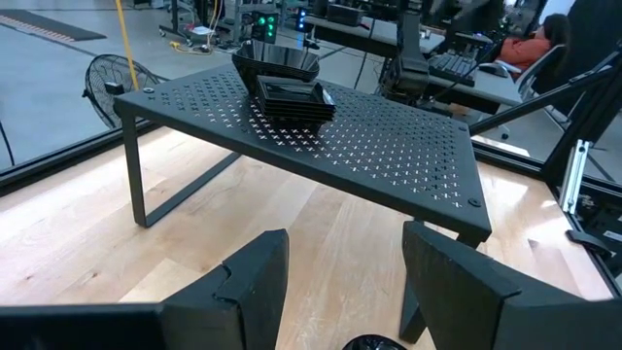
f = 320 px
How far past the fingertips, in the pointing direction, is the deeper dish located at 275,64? 23.9cm or so.
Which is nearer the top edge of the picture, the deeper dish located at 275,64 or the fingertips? The deeper dish located at 275,64 is nearer the top of the picture than the fingertips.
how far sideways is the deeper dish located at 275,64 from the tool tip That's 4.9cm left.
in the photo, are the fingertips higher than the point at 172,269 Yes.
